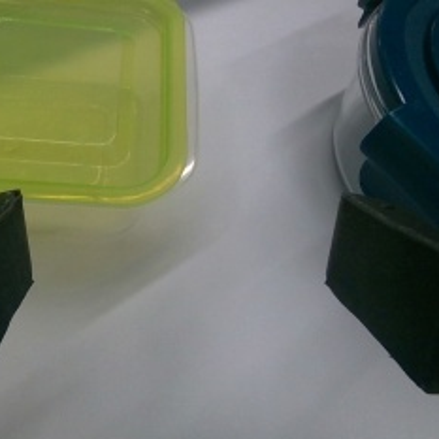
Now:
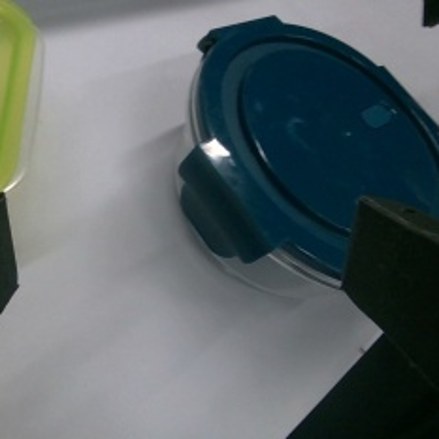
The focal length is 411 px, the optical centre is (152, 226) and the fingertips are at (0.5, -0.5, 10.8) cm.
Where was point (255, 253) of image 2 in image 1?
out of view
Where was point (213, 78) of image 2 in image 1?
[392, 32]
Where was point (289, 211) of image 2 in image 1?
out of view
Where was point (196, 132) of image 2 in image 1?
[379, 98]
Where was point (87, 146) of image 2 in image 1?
[234, 130]
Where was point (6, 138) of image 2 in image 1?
[174, 128]
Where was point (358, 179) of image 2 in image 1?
out of view
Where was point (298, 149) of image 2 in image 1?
out of view
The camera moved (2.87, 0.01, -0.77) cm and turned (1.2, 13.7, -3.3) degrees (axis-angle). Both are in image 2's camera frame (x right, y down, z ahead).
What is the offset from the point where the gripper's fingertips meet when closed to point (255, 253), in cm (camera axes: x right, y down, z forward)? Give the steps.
Match in image 1: out of view, so can't triangulate
Depth ≈ 15.5 cm
Right of the camera = (x − centre x) × depth / focal length = (255 − 152) × 15.5 / 411 = 3.9 cm
Down from the camera = (y − centre y) × depth / focal length = (253 − 226) × 15.5 / 411 = 1.0 cm
From the fingertips = (right, down, depth) − fingertips = (3.9, 1.0, 15.5) − (0.5, -0.5, 10.8) = (3.4, 1.5, 4.7) cm
Between the fingers? no
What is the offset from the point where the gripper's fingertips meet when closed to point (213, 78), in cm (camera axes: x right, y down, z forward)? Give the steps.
Match in image 1: (392, 32)
Lens distortion: small
Corrected for the turn = (392, 32) rotated by (-1.2, -13.7, 3.3) degrees = (282, 71)
Shift in x = 282 − 213 = 69 px
Pixels from centre = 282 − 152 = 130 px
Depth = (focal length × move right − pixels from centre × move ahead) / shift = (411 × 2.87 − 130 × (-0.77)) / 69 = (1179.57 − (-100.1)) / 69 = 1279.67 / 69 = 18.5 cm
Right of the camera = (x − centre x) × depth / focal length = (213 − 152) × 18.5 / 411 = 2.7 cm
Down from the camera = (y − centre y) × depth / focal length = (78 − 226) × 18.5 / 411 = -6.7 cm
From the fingertips = (right, down, depth) − fingertips = (2.7, -6.7, 18.5) − (0.5, -0.5, 10.8) = (2.2, -6.2, 7.7) cm
Between the fingers? no
